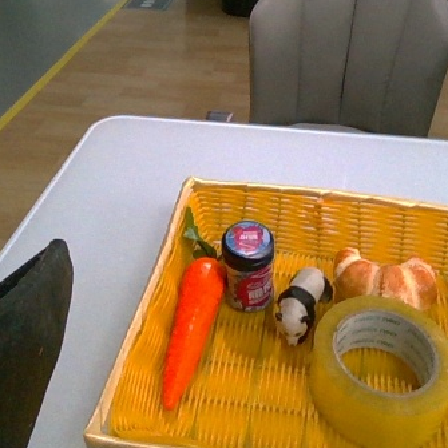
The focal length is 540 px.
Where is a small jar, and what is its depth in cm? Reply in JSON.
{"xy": [249, 242], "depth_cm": 46.8}
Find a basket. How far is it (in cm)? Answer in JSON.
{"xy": [246, 409], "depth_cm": 42.3}
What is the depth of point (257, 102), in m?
1.104
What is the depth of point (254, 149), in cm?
78.6
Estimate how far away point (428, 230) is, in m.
0.556
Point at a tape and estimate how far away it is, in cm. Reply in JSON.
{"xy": [388, 423], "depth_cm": 37.7}
